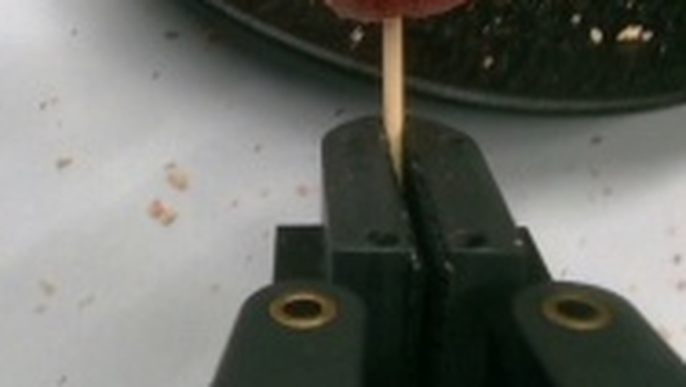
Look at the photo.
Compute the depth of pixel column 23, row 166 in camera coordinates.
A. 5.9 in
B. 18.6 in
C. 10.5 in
A. 5.9 in
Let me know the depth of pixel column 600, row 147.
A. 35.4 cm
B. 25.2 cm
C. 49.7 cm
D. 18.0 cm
D. 18.0 cm
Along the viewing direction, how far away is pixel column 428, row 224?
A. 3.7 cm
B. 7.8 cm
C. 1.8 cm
B. 7.8 cm
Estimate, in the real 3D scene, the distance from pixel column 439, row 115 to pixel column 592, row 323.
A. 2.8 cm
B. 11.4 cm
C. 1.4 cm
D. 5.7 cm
B. 11.4 cm
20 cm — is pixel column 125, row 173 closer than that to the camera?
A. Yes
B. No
A. Yes
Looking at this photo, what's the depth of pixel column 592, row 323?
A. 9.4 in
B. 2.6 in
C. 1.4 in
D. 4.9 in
B. 2.6 in
